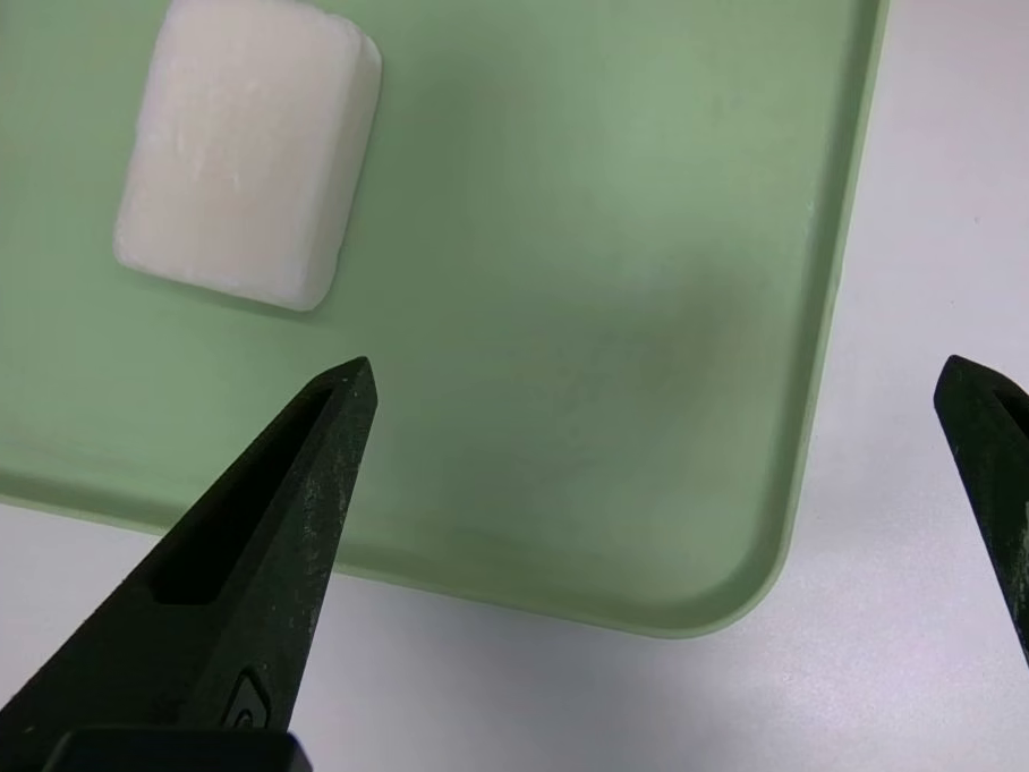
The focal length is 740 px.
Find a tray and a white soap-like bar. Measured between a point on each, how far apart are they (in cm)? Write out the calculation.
Tray: pixel (580, 296), depth ≈ 22.7 cm
White soap-like bar: pixel (258, 105), depth ≈ 20.6 cm
Gap in the image plane ≈ 10.4 cm
Depth gap = 22.7 - 20.6 = 2.1 cm
Straight-line distance = √(gap in the image plane² + depth gap²) = √(10.4² + 2.1²) = 10.6 cm
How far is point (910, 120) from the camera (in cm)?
22.3
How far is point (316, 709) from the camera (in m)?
0.234
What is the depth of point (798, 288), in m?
0.223
